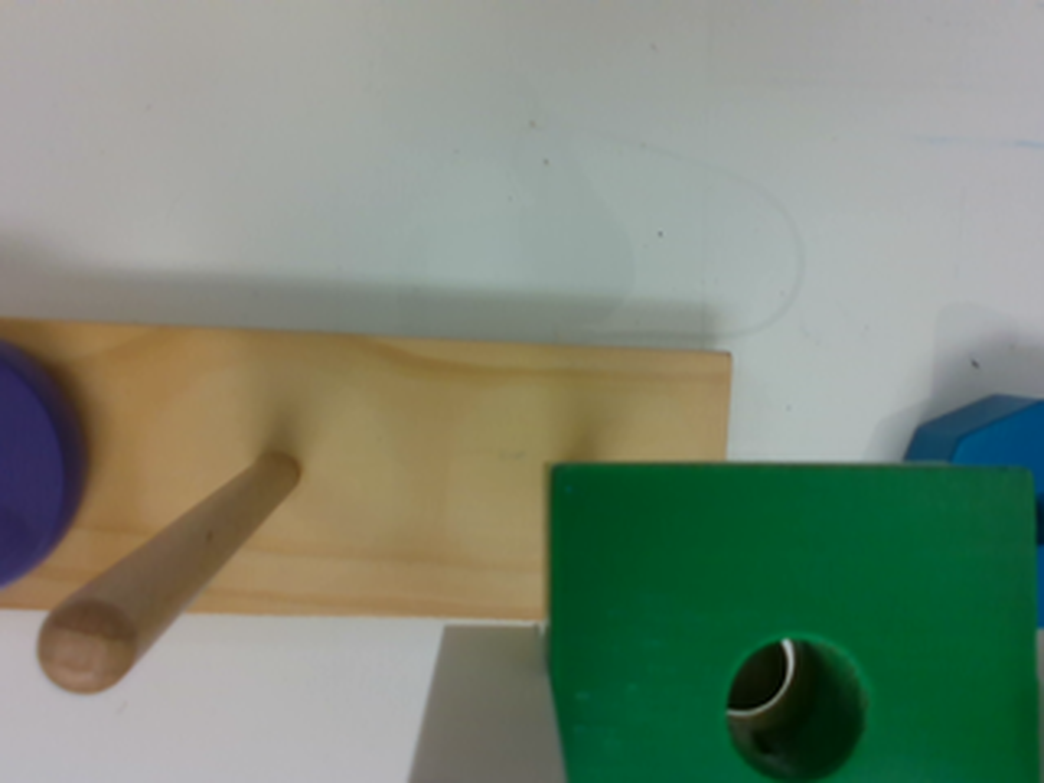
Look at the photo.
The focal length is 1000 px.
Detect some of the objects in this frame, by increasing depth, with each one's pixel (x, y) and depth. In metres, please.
purple disc: [40, 438]; 0.280 m
wooden peg board: [422, 491]; 0.306 m
blue block: [996, 429]; 0.312 m

